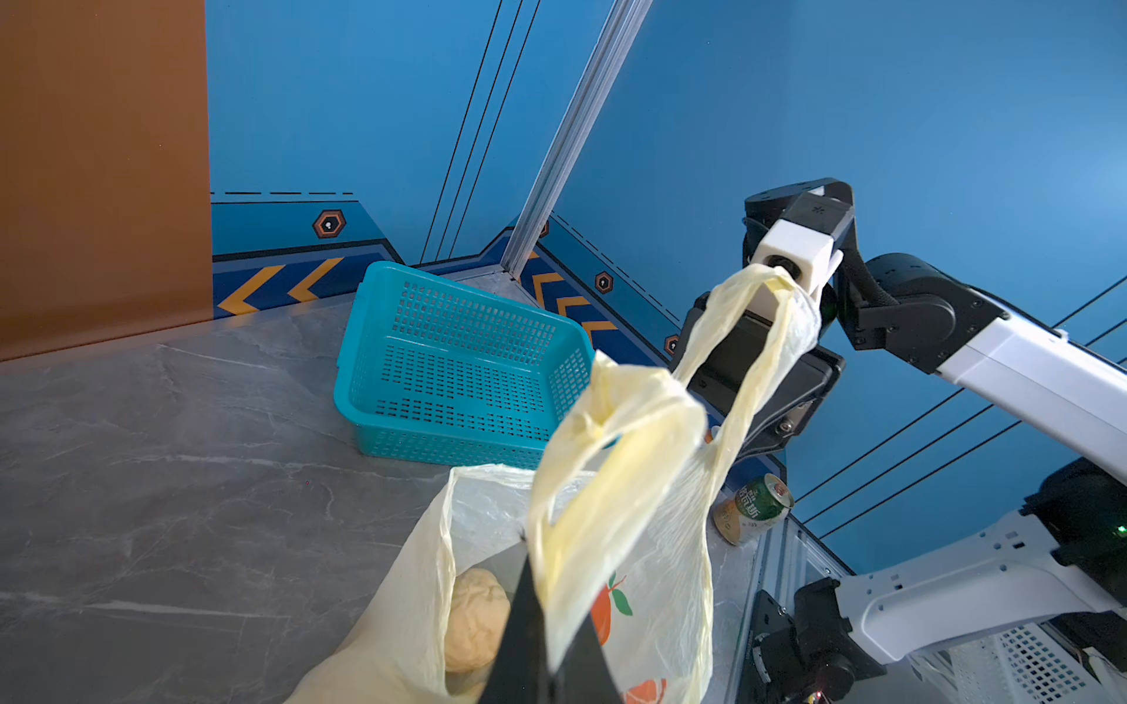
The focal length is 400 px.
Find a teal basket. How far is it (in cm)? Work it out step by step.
Position in the image: (464, 372)
Edges: (432, 462), (486, 293)
Span in the image = √((486 - 432)² + (462 - 293)²) = 177 px
Physical span ≈ 25.3 cm
Depth = focal length × physical span / span in the image = 400 × 25.3 / 177 = 57.2 cm
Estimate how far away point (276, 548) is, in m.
0.363
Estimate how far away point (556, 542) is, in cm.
7.7
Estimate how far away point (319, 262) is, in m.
0.570
